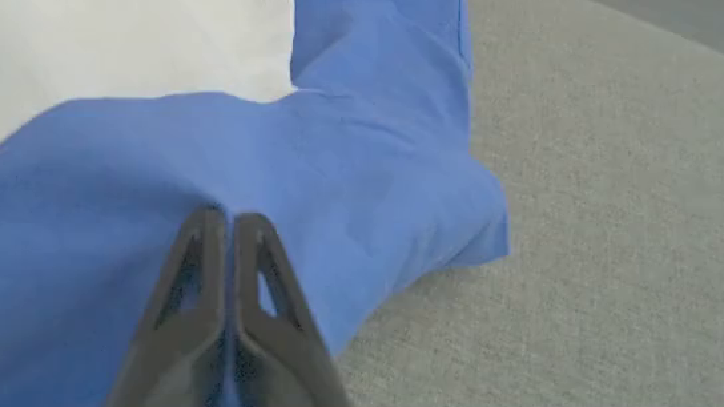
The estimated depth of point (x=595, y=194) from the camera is 302 mm.
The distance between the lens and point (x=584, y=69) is 353 mm.
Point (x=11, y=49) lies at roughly 209 mm from the camera.
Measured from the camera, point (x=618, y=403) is 247 mm away.
